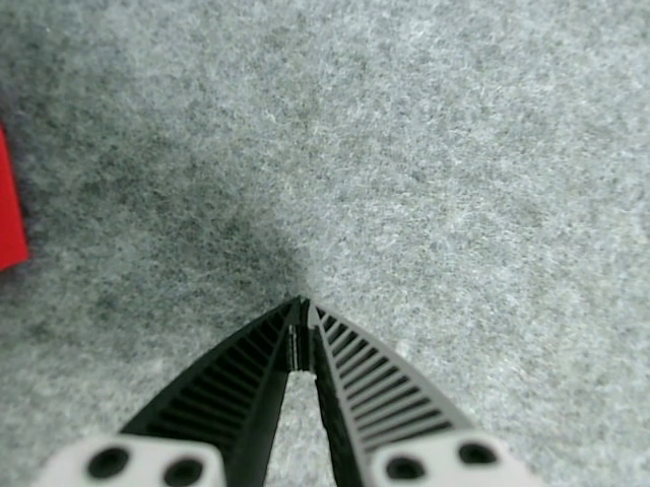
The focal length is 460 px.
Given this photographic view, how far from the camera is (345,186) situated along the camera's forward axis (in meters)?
0.129

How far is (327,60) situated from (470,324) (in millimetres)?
86

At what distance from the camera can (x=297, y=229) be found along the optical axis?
5.03 inches

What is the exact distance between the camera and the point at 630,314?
142 millimetres

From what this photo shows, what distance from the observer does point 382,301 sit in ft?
0.430

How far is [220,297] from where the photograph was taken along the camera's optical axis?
12.5 centimetres

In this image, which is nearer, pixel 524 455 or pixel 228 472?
pixel 228 472

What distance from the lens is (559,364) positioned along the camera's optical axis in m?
0.140

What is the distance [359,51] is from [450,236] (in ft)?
0.192

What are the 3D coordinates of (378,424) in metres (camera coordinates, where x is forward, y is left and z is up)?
(0.082, -0.011, -0.033)

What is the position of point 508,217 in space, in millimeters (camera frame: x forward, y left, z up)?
(136, -56, 6)

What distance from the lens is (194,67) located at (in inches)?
4.83

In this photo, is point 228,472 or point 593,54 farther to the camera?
point 593,54

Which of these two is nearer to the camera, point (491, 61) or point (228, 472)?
point (228, 472)

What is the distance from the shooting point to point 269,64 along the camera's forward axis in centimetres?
12.5

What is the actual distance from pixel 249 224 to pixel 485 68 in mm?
82

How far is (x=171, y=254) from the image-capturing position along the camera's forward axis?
123 millimetres

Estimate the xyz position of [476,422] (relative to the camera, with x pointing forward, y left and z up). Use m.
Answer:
(0.137, -0.047, -0.054)

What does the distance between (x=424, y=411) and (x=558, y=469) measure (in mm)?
88

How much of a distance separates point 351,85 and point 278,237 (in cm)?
4.7
